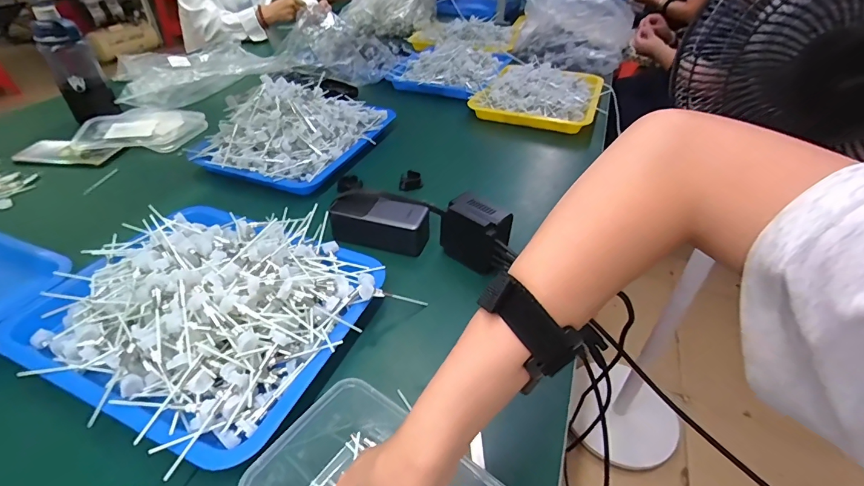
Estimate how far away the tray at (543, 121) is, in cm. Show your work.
Endpoints: (467, 103), (598, 103)
True size ≈ 30.4 cm
Size in pixels = 598 - 467 = 131 px
Focal length ≈ 410 px
Distance = focal length * true size / size in pixels = 410 * 30.4 / 131 = 95.1 cm
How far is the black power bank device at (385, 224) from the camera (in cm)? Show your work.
Endpoints: (329, 212), (429, 233)
True size ≈ 14.0 cm
Size in pixels = sqrt((429 - 329)^2 + (233 - 212)^2) = 102 px
Distance = focal length * true size / size in pixels = 410 * 14.0 / 102 = 56.3 cm
